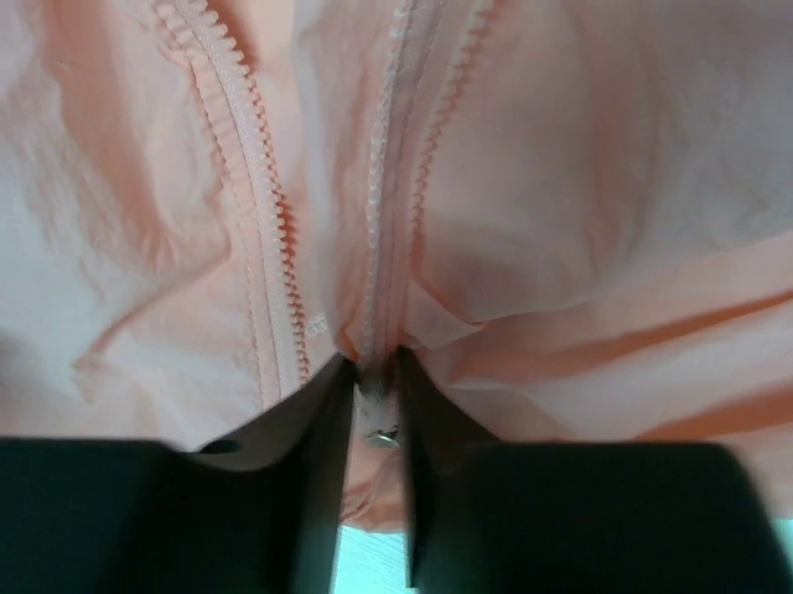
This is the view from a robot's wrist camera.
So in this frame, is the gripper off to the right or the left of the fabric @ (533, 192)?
left
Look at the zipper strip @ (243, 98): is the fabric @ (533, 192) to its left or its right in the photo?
right
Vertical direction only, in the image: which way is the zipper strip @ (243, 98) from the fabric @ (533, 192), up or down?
up
